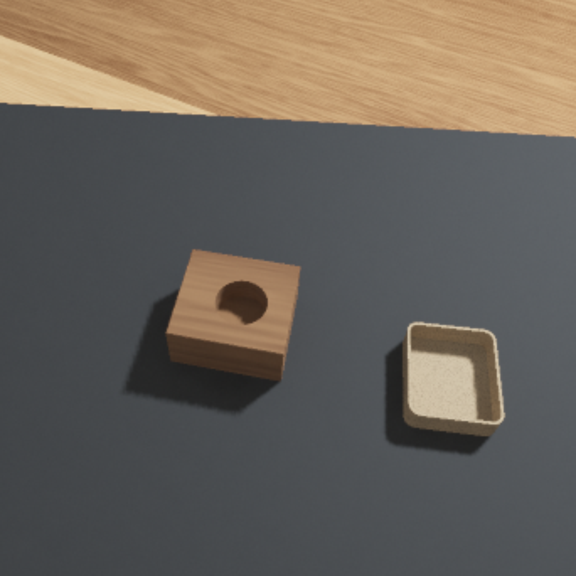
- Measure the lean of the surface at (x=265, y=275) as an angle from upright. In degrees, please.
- 90 degrees
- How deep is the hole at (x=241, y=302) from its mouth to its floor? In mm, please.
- 18 millimeters
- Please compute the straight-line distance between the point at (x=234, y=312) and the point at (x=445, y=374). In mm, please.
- 140 millimeters
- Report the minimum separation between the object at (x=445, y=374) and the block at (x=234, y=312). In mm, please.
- 74 millimeters
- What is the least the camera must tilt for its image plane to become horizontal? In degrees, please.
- 35 degrees
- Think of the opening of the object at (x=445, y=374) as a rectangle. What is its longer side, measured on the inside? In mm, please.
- 61 millimeters
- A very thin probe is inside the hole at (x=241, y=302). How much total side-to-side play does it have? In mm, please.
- 33 millimeters
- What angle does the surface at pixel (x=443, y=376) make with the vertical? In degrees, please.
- 90 degrees
